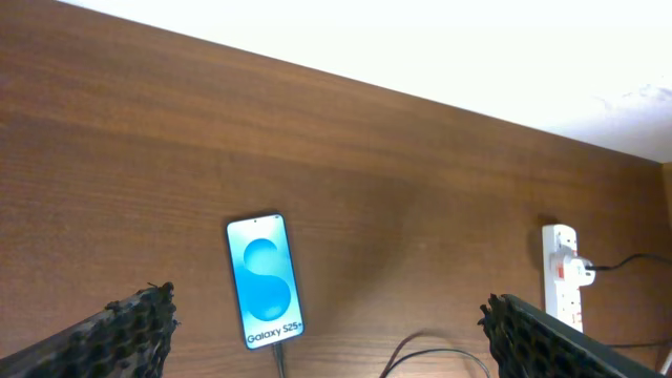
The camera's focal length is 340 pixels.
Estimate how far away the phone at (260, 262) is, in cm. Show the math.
Actual size ~ 15.8 cm
Edge pixels: (253, 217), (275, 342)
Size in pixels = sqrt((275 - 253)**2 + (342 - 217)**2) = 127 px
Depth = focal length * actual size / size in pixels = 340 * 15.8 / 127 = 42.3 cm
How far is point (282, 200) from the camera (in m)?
0.465
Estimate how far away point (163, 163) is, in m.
0.418
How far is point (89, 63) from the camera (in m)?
0.406
